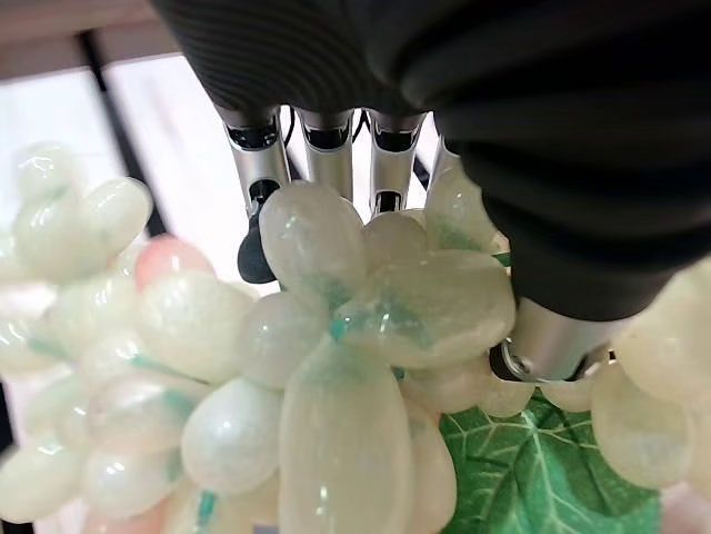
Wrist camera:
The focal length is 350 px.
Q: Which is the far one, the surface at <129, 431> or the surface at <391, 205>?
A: The surface at <391, 205>
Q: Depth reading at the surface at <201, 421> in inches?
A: 3.4 in
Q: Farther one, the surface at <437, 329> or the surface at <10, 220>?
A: The surface at <10, 220>
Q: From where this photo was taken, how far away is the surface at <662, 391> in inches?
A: 3.5 in
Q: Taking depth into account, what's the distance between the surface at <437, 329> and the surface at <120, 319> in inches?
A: 3.9 in
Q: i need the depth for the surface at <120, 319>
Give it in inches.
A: 4.4 in
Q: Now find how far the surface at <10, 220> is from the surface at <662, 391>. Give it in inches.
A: 9.4 in
